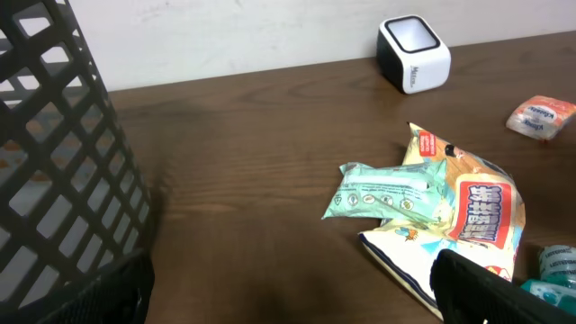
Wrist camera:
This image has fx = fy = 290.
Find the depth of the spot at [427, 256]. 229 mm.
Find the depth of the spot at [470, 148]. 388 mm.
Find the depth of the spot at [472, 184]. 272 mm.
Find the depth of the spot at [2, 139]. 146 mm.
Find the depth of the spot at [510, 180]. 269 mm.
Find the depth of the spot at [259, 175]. 387 mm.
